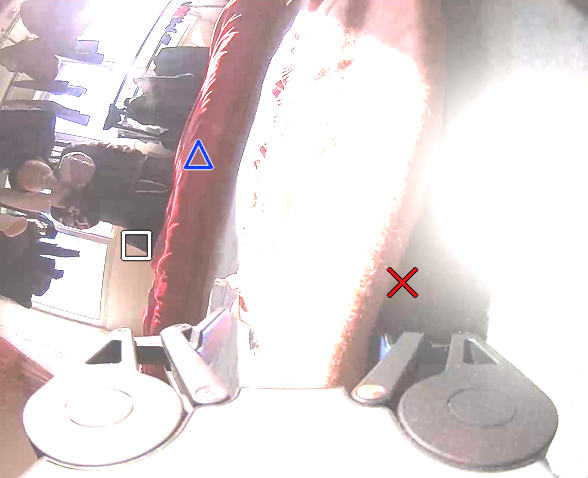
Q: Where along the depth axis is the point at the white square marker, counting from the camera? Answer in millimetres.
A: 1592 millimeters.
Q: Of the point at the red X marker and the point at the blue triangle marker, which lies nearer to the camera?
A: The point at the red X marker.
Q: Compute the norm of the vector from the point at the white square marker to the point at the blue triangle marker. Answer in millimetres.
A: 1233 millimeters.
